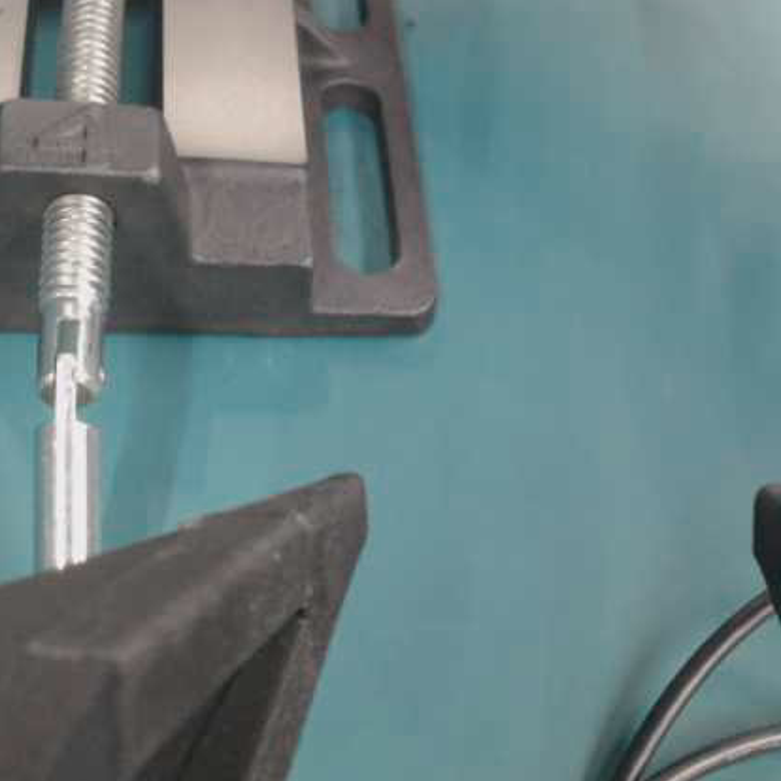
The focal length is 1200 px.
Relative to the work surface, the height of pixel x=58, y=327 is 45 mm.
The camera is 245 mm above the work surface.
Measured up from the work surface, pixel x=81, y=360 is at 45 mm.
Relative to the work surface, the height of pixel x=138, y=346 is 0 mm.
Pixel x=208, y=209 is 28 mm above the work surface.
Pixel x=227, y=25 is 29 mm above the work surface.
